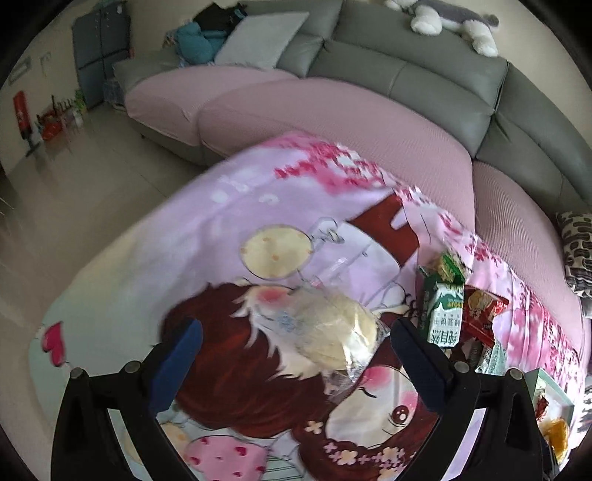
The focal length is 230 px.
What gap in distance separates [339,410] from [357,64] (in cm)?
103.3

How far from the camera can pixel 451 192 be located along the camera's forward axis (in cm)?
36.4

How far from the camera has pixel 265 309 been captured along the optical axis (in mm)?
186

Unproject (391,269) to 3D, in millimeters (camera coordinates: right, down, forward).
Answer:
(100, 15, 220)

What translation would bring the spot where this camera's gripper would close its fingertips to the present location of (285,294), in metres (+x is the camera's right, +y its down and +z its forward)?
(-0.008, 0.000, 0.064)

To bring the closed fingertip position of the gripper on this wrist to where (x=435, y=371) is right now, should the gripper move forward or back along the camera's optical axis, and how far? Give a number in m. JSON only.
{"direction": "back", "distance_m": 0.068}

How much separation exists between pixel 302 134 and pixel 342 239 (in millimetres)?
287

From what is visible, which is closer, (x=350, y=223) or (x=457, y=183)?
(x=350, y=223)

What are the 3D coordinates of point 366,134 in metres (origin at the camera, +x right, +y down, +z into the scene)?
(0.153, -0.256, 0.420)

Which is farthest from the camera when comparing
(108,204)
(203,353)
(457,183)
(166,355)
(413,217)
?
(108,204)

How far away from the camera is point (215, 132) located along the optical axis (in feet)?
1.732

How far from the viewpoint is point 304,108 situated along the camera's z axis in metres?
0.468

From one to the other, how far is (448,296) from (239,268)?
0.202 meters

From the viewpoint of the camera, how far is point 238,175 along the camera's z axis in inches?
10.64

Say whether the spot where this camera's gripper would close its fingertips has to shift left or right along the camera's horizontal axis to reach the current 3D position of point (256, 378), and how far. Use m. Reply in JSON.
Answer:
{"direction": "left", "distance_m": 0.030}

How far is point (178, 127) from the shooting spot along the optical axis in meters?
0.612

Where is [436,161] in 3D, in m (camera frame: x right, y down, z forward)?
(0.328, -0.216, 0.420)

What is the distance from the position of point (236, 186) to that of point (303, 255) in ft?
0.400

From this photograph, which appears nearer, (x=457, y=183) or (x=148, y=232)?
(x=148, y=232)

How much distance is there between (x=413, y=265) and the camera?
22.5 cm

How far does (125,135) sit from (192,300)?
1732mm

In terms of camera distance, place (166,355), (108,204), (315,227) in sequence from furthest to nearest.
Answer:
(108,204) > (315,227) > (166,355)

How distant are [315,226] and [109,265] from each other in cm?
22.6

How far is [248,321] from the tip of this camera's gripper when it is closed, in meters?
0.065

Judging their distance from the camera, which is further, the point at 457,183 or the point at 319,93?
the point at 319,93

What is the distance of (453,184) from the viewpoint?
1.260ft

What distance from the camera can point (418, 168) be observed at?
14.91 inches
